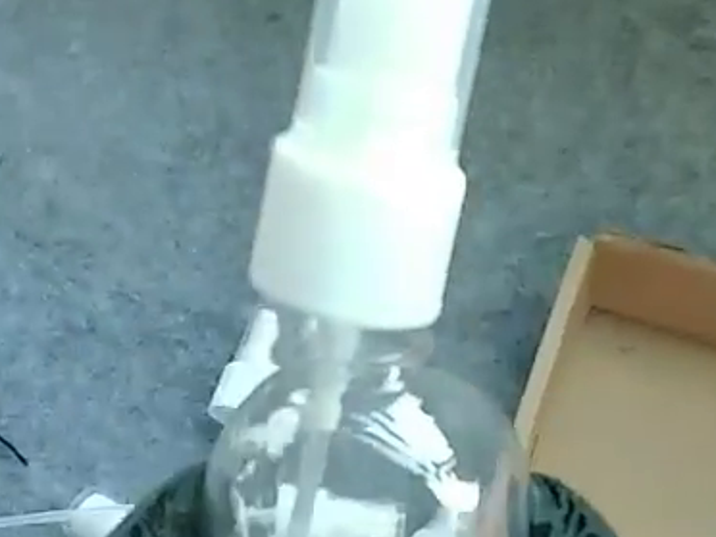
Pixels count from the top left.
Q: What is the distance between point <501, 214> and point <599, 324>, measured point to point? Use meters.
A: Somewhere around 0.057 meters.
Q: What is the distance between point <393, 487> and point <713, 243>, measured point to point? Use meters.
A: Somewhere around 0.245 meters.
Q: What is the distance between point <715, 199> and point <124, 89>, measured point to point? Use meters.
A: Somewhere around 0.238 meters.
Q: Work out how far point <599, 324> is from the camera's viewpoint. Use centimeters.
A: The depth is 29.6 centimeters.
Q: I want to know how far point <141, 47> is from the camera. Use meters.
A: Maybe 0.379 meters.
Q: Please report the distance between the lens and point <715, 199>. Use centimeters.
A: Maybe 32.0 centimeters.
